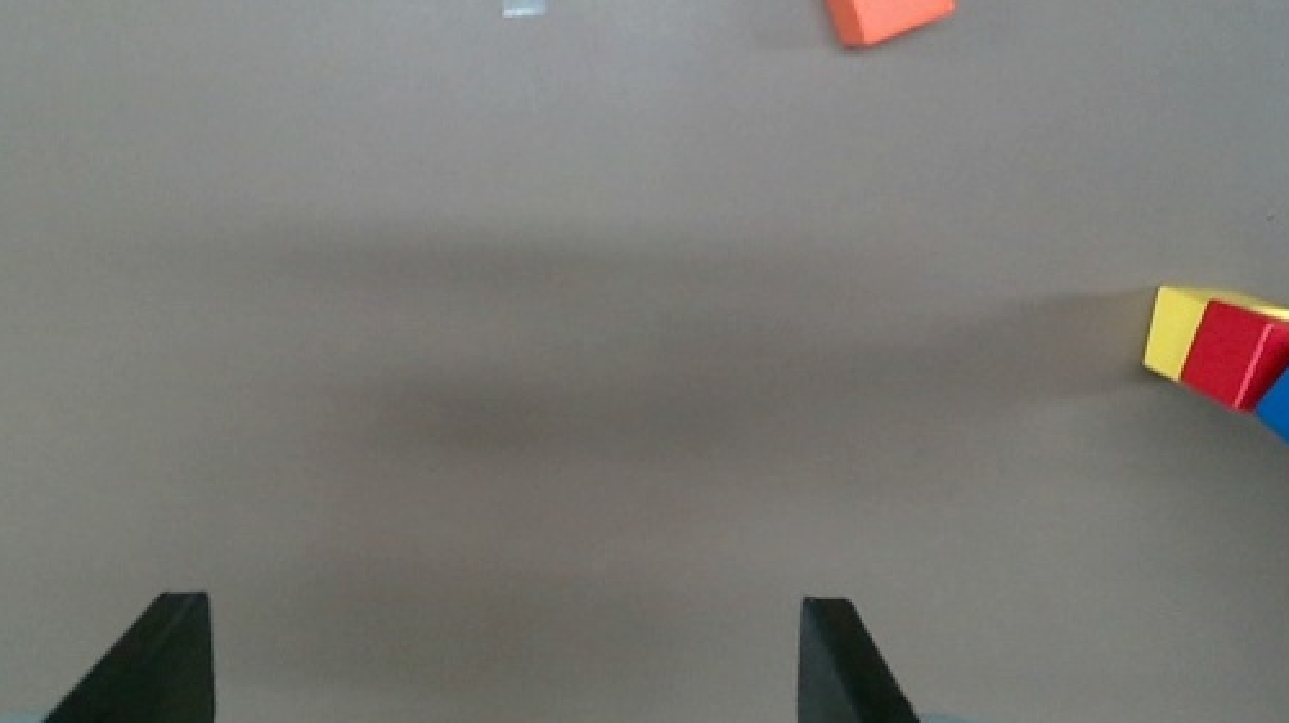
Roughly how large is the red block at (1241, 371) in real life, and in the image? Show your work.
Actual size ≈ 4.9 cm
Edges: (1229, 404), (1264, 315)
Apparent size = √((1264 − 1229)² + (404 − 315)²) = 96 px
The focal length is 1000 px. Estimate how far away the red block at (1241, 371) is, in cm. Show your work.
Depth = focal length × actual size ÷ apparent size = 1000 × 4.9 ÷ 96 = 51.0 cm
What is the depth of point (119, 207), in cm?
56.9
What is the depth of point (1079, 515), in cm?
61.4
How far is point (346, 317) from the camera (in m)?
0.583
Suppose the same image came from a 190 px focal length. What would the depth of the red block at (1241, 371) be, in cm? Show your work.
Depth = focal length × actual size ÷ apparent size = 190 × 4.9 ÷ 96 = 9.7 cm
